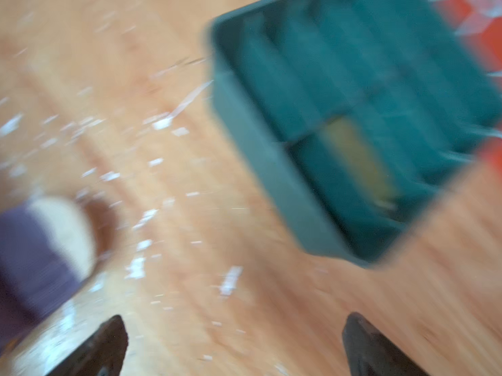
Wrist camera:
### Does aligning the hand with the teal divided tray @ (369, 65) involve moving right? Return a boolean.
True

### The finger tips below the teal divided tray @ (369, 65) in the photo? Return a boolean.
True.

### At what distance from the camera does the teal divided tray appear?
26.3 cm.

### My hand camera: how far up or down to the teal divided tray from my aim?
Up 9.6 cm.

